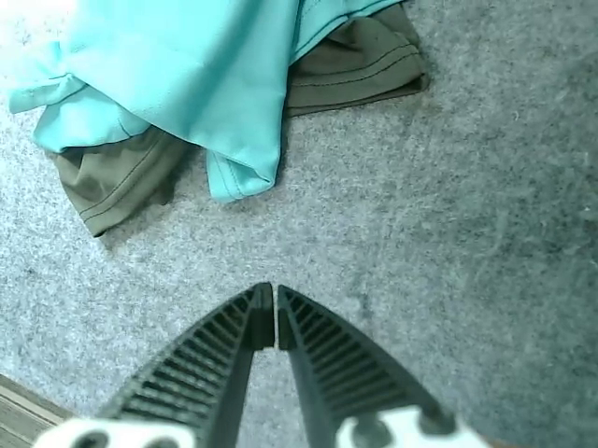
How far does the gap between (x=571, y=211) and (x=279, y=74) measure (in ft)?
0.54

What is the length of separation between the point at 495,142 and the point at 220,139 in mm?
148

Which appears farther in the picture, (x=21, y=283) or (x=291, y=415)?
(x=21, y=283)

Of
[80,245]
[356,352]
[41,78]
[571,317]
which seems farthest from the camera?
[80,245]

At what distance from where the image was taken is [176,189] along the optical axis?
26.6 centimetres

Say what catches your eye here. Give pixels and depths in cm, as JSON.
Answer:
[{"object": "dark olive shirt", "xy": [346, 70], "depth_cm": 23.2}, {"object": "teal shirt", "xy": [188, 84], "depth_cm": 21.9}]

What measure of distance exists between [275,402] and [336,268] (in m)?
0.09

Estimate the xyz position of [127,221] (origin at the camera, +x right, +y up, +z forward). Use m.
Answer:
(-0.111, 0.002, 0.275)

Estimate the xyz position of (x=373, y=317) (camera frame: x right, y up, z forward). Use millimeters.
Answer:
(42, -52, 234)

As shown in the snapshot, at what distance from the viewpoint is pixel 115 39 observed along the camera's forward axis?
0.22m

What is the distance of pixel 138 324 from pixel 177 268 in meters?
0.05

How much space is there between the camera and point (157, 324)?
0.883 feet

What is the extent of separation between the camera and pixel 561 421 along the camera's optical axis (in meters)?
0.21

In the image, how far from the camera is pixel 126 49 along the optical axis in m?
0.22

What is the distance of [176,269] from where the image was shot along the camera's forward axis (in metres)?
0.27

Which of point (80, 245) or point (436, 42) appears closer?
point (436, 42)

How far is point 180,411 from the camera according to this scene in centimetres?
8.2

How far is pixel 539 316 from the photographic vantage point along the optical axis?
0.21 metres
